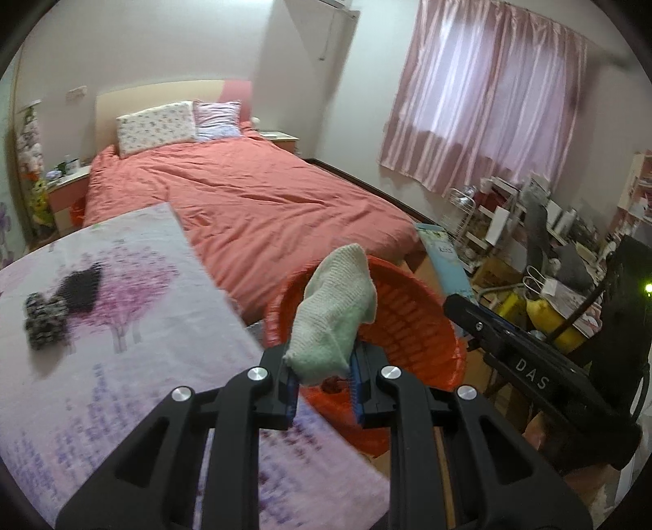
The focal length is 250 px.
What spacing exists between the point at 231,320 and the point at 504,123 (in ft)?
7.52

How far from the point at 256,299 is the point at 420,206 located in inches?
85.95

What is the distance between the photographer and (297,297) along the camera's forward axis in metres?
0.36

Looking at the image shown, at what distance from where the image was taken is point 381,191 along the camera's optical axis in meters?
2.63

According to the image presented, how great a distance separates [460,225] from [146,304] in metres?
2.27

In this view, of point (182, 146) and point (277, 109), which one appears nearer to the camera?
point (182, 146)

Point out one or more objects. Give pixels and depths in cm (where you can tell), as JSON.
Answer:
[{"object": "pale green knitted cloth", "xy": [336, 312], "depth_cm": 9.9}, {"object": "speckled black-and-white wad", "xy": [45, 322]}, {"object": "worktop", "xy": [134, 367], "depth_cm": 17.9}, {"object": "black cloth", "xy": [83, 285]}, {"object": "orange basket", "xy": [411, 322], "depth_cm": 40.8}]

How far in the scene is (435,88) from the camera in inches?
67.08

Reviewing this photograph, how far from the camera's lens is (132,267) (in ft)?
0.91

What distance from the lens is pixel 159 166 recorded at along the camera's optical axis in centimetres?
118.8

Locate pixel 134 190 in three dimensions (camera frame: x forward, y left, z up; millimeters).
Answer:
(932, 941, 378)

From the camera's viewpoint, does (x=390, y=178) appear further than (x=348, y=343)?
Yes

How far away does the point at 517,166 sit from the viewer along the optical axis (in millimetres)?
1465

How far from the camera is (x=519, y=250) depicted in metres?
1.42

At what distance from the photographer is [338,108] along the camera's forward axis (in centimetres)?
258.3

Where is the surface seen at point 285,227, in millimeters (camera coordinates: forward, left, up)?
(889, 144, 140)

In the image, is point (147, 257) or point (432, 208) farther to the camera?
point (432, 208)

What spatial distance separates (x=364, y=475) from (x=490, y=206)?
6.179 feet
